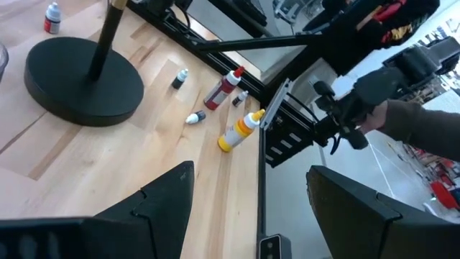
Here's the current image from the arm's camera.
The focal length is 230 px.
- From this photo, how wide is the yellow bottle seen at x=240, y=130? Answer in centimetres. Roughly is fine.
- 3 centimeters
- What's the range from the camera to the red bottle seen at x=226, y=85? Answer in centimetres. Roughly is fine.
- 47 centimeters
- distance the yellow bottle seen at x=240, y=130 and the red bottle seen at x=226, y=85
Answer in centimetres. Roughly is fine.
- 10 centimeters
